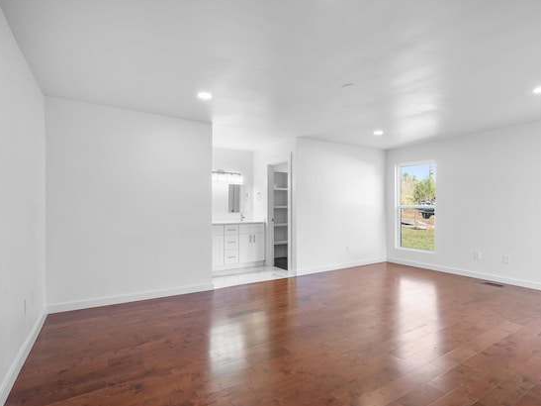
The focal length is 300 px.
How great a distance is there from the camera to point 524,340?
2.71 meters

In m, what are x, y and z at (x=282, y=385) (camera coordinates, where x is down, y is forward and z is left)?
(1.26, 2.06, -0.08)

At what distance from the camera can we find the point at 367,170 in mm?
6334

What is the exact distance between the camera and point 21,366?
92.7 inches

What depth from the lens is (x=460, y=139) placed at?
527 centimetres

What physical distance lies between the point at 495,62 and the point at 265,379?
319cm

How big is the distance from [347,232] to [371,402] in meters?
4.29

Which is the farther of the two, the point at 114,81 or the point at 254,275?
the point at 254,275

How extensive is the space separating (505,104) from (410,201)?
294 cm

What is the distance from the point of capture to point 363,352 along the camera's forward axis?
2524mm

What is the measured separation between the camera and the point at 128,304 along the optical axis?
3.82 meters

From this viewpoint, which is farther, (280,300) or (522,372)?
(280,300)

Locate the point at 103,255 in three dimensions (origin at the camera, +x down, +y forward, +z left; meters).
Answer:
(0.66, 3.76, 2.06)

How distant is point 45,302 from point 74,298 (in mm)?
280

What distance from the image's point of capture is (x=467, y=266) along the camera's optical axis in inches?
204

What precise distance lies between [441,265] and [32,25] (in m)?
6.45

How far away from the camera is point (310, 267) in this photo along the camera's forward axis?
5457mm

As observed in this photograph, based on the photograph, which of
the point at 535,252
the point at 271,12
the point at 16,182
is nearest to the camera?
the point at 271,12

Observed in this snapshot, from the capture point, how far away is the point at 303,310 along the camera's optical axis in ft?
11.7

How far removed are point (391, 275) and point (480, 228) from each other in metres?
1.70

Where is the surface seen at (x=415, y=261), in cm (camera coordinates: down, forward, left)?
(120, 601, -297)

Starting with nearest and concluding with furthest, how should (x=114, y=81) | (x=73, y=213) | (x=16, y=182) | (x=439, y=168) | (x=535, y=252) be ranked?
(x=16, y=182) < (x=114, y=81) < (x=73, y=213) < (x=535, y=252) < (x=439, y=168)

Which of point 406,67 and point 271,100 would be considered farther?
point 271,100
